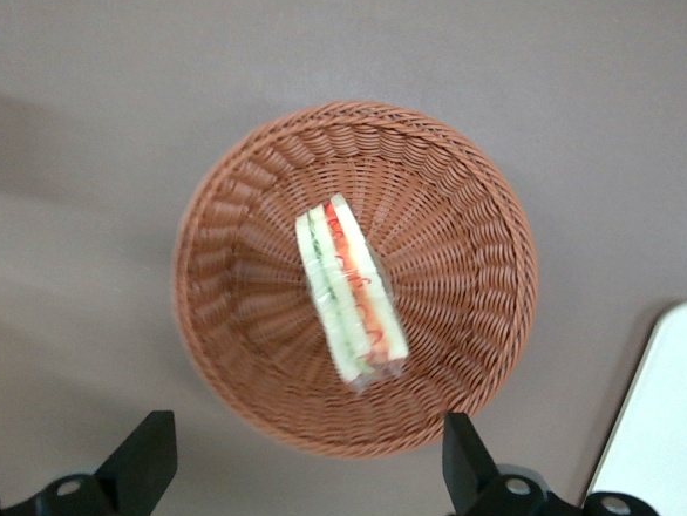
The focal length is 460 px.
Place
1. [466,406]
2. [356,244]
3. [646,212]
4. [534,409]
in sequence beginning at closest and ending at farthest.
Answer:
[356,244] → [466,406] → [646,212] → [534,409]

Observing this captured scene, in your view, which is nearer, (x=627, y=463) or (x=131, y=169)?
(x=131, y=169)

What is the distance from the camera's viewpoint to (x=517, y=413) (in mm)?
432

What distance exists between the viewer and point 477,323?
1.300 feet

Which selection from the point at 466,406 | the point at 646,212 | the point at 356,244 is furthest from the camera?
the point at 646,212

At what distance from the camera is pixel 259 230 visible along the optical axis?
0.40 meters

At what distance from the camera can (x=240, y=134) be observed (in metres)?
0.40

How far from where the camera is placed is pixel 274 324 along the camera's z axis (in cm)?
41.1

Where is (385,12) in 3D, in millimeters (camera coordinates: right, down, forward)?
(35, -203, 381)

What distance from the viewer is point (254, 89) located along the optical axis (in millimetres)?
393

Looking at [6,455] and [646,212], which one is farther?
[6,455]

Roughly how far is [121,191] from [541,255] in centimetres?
38.2

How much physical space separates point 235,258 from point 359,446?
0.641 feet

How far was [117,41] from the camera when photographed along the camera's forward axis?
0.39m

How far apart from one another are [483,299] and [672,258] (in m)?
0.18

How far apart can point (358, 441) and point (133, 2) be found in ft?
1.37

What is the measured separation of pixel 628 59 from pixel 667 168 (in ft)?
0.33

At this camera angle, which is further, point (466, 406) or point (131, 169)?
point (131, 169)

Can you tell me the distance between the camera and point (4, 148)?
40.6 centimetres

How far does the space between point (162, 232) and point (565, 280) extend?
37.0 cm

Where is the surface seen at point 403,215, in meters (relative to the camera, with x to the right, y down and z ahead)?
(0.052, -0.036, 0.390)

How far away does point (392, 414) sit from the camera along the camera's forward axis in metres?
0.40

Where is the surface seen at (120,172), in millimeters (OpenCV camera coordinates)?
(-199, -75, 407)
